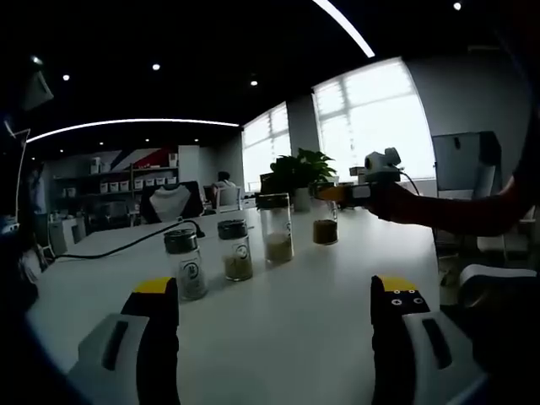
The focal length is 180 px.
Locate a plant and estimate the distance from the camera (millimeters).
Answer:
(297,173), 986 millimeters

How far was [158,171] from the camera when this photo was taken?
401.8cm

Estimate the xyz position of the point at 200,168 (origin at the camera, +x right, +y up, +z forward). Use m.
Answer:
(-2.262, 1.015, 4.894)

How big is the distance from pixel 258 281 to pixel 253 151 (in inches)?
160.76

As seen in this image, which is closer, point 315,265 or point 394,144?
point 315,265

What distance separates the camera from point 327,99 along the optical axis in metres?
2.477

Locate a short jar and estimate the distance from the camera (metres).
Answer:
[186,264], 0.182 metres

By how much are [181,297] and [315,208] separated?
273mm

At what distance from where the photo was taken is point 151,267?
273 millimetres

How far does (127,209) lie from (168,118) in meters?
2.260

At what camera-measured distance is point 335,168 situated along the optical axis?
257.2cm

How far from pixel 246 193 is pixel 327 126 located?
8.024ft

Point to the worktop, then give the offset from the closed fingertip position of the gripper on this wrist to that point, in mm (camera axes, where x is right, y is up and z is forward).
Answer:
[279, 321], offset (6, -67, 24)

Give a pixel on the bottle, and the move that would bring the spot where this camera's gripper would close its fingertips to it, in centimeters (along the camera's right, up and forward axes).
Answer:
(326, 228), offset (9.6, 0.2, 19.8)

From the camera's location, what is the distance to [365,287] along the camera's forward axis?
0.185 m

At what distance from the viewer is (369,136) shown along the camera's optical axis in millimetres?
2090

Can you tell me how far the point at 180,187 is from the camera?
3.672 ft

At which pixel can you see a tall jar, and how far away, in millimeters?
(276, 228), 300 millimeters

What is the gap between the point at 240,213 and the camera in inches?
43.43

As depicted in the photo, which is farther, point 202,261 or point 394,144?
point 394,144

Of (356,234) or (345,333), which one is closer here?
(345,333)

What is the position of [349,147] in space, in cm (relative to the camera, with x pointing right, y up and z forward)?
(107.0, 80.3, 234.7)
